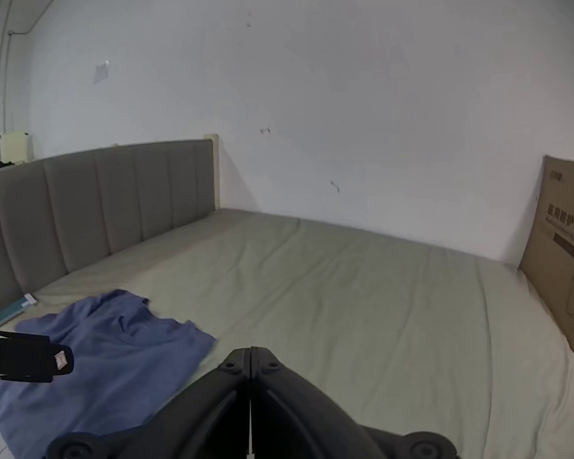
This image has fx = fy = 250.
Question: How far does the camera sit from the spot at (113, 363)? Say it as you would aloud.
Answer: Thirty-one centimetres.

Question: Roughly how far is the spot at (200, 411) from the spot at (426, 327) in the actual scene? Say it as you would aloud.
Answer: Fifty-five centimetres.

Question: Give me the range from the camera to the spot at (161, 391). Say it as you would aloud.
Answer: Twenty-nine centimetres.

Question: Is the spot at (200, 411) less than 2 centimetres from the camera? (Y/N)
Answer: N.

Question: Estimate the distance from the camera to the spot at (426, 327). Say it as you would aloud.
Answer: Forty-seven centimetres.

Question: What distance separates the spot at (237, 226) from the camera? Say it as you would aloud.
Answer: One hundred centimetres.

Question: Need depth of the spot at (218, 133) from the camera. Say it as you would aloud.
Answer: One hundred sixteen centimetres.

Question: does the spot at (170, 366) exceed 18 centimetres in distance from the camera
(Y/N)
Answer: Y.

